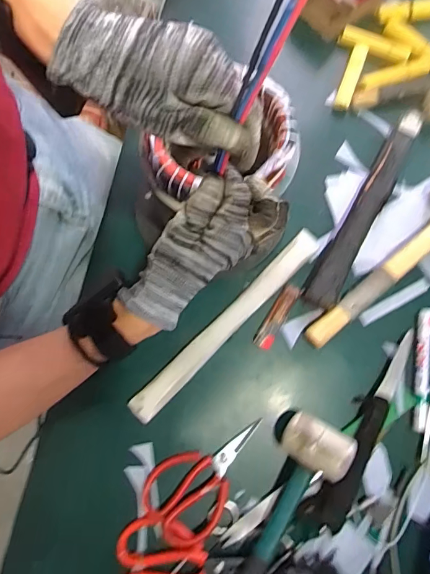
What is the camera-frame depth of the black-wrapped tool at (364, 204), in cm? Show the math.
Edge pixels: (415, 111), (313, 307)
Real size across the line of sight ≈ 28.7 cm
Size in the image = √((415 - 313)² + (307 - 111)²) = 221 px
Focal length ≈ 400 px
Distance = focal length · real size / size in the image = 400 · 28.7 / 221 = 51.9 cm
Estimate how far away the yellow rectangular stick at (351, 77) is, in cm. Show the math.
Edge pixels: (362, 44), (339, 109)
Real size across the line of sight ≈ 9.8 cm
Size in the image = √((362 - 339)² + (109 - 44)²) = 69 px
Distance = focal length · real size / size in the image = 400 · 9.8 / 69 = 56.8 cm
